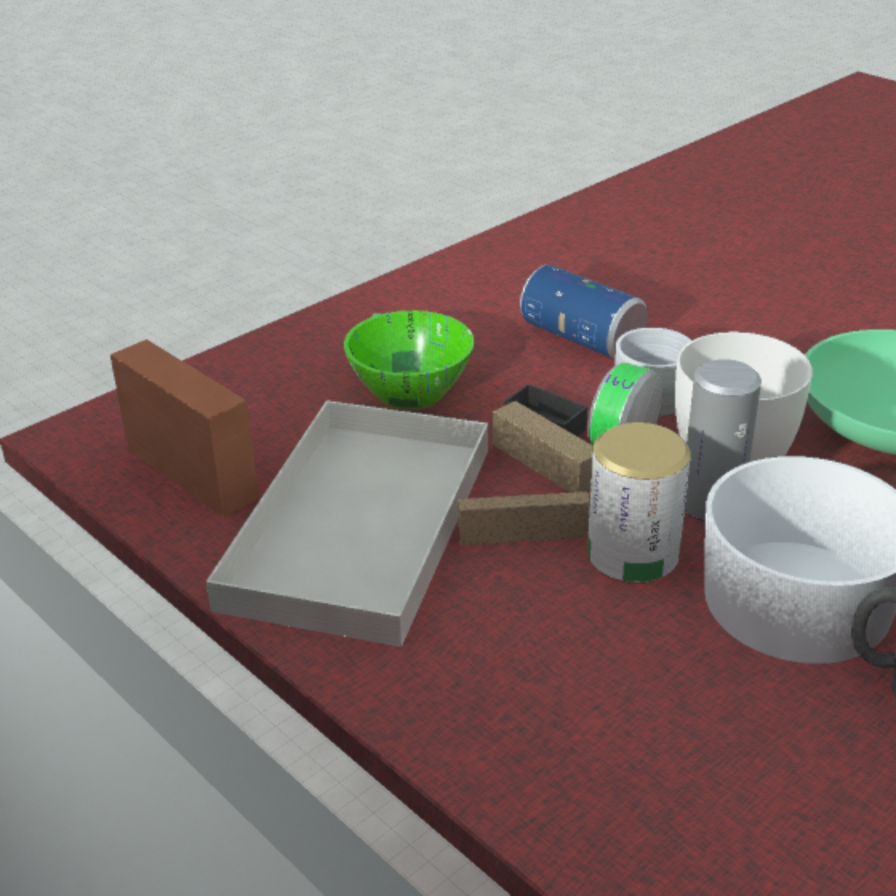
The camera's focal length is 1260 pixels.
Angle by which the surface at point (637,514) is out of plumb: 0 deg
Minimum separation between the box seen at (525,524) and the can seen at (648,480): 0.5 cm
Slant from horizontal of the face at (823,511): 85 deg
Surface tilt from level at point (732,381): 2 deg
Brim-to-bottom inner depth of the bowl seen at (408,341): 5.6 cm
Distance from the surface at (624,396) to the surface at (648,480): 16.5 cm
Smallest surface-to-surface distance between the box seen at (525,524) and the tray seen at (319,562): 0.6 cm
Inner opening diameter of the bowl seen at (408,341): 11.6 cm
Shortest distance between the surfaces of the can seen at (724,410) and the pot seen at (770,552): 2.4 cm
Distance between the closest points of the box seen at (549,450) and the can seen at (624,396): 1.1 cm
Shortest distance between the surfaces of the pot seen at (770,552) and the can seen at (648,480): 1.8 cm
